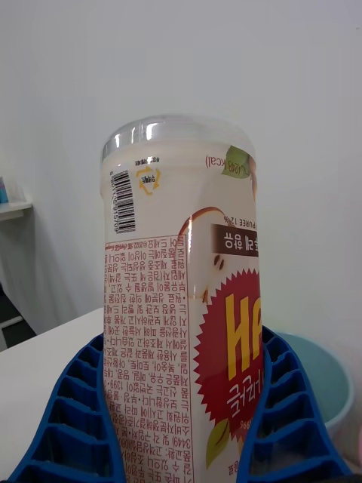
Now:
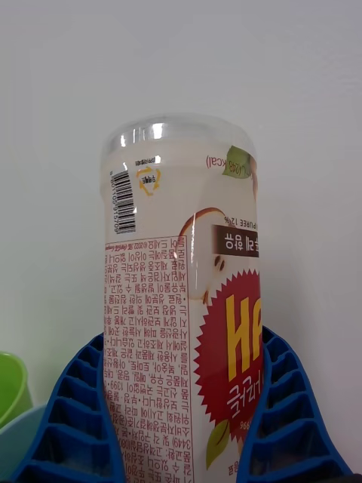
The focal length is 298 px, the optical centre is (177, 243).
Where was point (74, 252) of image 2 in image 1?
[266, 231]
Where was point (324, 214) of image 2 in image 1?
out of view
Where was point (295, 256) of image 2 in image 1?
out of view
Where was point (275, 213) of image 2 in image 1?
out of view
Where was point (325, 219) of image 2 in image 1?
out of view
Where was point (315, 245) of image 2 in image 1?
out of view
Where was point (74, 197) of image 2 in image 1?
[275, 190]
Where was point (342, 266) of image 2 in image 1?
out of view
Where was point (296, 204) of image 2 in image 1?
out of view
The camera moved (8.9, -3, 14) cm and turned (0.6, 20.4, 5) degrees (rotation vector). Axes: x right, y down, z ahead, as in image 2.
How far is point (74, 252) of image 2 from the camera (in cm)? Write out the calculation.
Match in image 1: (266, 231)
Lens distortion: small
Without the rotation = (266, 231) rotated by (-0.6, -20.4, -5) degrees = (156, 232)
Disparity in x = 156 - 74 = 82 px
Pixels from centre = 156 - 177 = -21 px
Depth = (focal length × move right - pixels from centre × move ahead) / disparity = (298 × 8.9 - (-21) × 14) / 82 = (2652.2 - (-294)) / 82 = 2946.2 / 82 = 35.9 cm
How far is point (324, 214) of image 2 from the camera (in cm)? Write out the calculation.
Match in image 1: out of view, so can't triangulate
Estimated depth ≈ 23.0 cm
